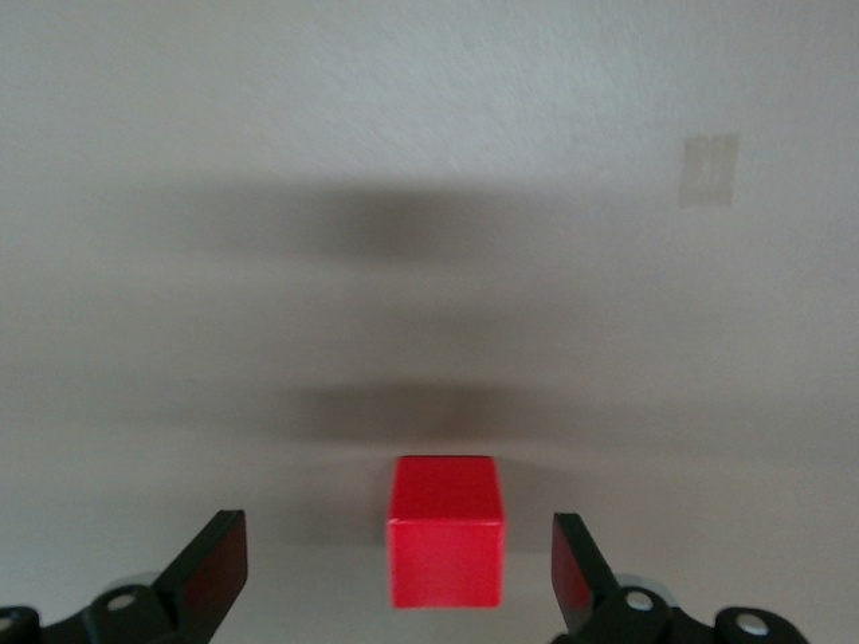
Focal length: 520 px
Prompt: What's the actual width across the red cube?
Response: Around 4.8 centimetres.

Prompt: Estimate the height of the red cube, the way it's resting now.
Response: Around 5.1 centimetres.

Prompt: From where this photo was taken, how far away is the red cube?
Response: Around 21.2 centimetres.

